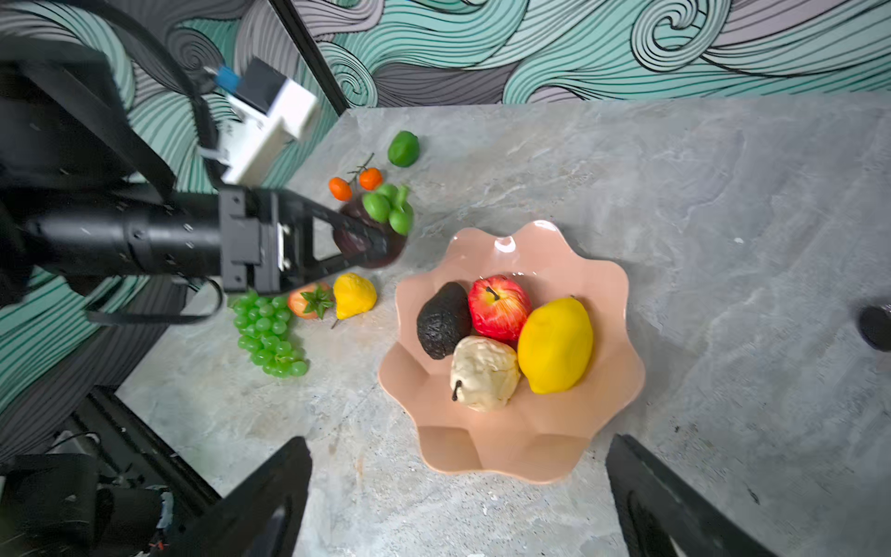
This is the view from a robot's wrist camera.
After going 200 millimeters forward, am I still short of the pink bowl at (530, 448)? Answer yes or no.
No.
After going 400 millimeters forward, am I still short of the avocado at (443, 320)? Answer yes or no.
No.
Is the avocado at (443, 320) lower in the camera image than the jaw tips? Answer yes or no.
No.
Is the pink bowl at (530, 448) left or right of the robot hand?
Right.
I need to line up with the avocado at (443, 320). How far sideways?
Left: 0.4 inches.
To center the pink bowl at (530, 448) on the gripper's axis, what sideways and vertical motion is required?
Right: 2.5 inches, down: 6.1 inches.
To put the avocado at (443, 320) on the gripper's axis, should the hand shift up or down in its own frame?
Down.
